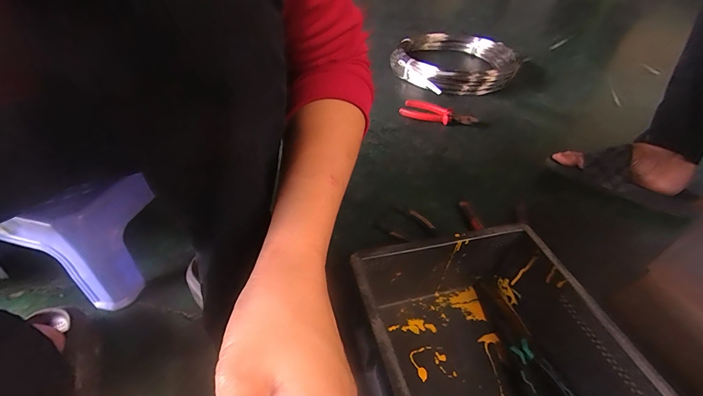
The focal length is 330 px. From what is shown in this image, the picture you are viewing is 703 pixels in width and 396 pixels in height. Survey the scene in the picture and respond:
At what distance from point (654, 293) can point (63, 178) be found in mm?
804

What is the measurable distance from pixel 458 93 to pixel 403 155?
374mm

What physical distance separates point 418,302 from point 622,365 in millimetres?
225

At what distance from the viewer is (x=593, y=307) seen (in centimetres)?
35.7

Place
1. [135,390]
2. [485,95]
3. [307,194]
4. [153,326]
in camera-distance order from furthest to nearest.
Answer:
[485,95] > [153,326] > [135,390] > [307,194]

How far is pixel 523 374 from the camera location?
1.306 ft

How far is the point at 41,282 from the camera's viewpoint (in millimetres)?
466

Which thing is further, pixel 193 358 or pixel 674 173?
pixel 674 173

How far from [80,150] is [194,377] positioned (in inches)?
11.67

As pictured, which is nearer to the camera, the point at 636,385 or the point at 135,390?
the point at 636,385

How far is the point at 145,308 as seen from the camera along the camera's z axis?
456 millimetres

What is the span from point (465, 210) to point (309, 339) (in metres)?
0.51

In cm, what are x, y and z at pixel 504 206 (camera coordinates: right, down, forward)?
(29.0, 1.5, 63.3)

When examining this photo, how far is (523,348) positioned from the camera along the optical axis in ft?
1.38

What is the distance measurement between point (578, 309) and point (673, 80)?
1.890ft

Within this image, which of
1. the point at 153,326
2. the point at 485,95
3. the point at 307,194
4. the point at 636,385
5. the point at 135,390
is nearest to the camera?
the point at 307,194

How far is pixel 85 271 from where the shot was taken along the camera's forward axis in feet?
1.38

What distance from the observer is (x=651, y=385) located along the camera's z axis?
0.31 metres

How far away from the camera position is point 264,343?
0.481ft

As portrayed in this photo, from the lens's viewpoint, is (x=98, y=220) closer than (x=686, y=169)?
Yes

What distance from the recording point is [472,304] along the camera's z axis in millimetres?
477

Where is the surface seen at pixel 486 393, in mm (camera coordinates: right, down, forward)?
(161, 233, 399)

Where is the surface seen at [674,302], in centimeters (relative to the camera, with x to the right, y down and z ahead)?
(46.6, 15.0, 48.3)
